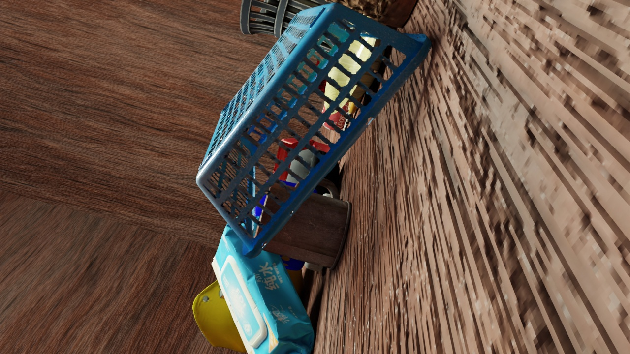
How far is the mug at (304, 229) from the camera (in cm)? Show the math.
Opposite edges: (262, 213), (345, 237)
Actual span across the view ~ 11.2 cm
Span in the image = sqrt((345 - 262)**2 + (237 - 213)**2) = 86 px
Focal length ~ 450 px
Depth = focal length * actual span / span in the image = 450 * 11.2 / 86 = 58.6 cm
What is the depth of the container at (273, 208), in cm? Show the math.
Opposite edges: (281, 178), (290, 270)
Actual span across the view ~ 14.3 cm
Span in the image = sqrt((290 - 281)**2 + (270 - 178)**2) = 92 px
Depth = focal length * actual span / span in the image = 450 * 14.3 / 92 = 69.9 cm
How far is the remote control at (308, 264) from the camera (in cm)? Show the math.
Opposite edges: (322, 195), (313, 271)
Actual span across the view ~ 11.2 cm
Span in the image = sqrt((322 - 313)**2 + (271 - 195)**2) = 77 px
Depth = focal length * actual span / span in the image = 450 * 11.2 / 77 = 65.5 cm
